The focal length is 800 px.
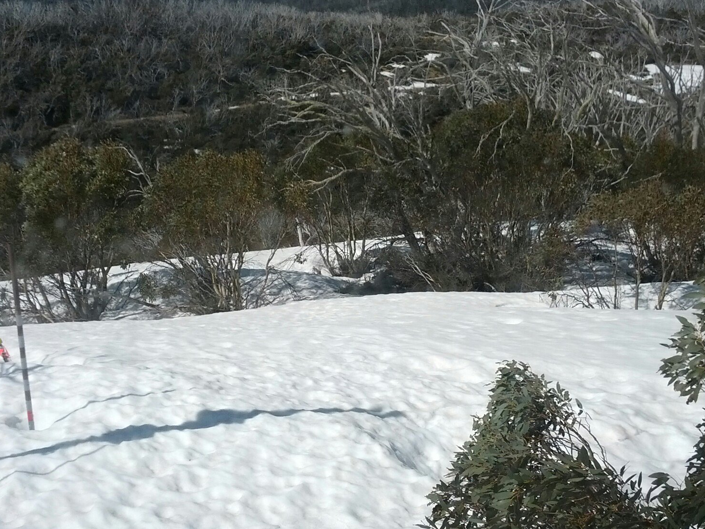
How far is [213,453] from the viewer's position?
4651 millimetres

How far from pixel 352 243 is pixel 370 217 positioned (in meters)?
0.82

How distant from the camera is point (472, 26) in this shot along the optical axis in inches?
819

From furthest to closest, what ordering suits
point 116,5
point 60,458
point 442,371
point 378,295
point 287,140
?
point 116,5 → point 287,140 → point 378,295 → point 442,371 → point 60,458

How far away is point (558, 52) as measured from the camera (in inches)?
771

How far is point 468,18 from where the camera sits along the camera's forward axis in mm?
31923

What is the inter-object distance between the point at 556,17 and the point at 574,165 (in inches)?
310

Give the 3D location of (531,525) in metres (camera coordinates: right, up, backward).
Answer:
(0.55, -0.80, -2.47)

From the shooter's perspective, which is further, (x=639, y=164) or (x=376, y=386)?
(x=639, y=164)

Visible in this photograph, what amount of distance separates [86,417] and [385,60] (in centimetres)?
2887

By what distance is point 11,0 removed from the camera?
40.6 m

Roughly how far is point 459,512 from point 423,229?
10421mm

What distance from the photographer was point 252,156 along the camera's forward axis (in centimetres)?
1228

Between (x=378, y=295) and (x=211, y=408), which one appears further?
(x=378, y=295)

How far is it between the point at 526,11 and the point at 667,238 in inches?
334

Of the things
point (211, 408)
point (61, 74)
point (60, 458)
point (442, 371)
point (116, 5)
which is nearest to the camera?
point (60, 458)

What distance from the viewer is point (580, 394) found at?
590 centimetres

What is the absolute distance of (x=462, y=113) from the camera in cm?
1289

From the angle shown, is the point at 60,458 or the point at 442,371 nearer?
the point at 60,458

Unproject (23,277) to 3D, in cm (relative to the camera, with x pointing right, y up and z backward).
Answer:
(-493, -20, -1209)

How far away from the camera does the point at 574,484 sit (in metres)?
2.48

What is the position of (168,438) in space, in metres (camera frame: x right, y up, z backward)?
(-1.09, -1.03, -4.81)

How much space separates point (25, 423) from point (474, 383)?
3201 millimetres
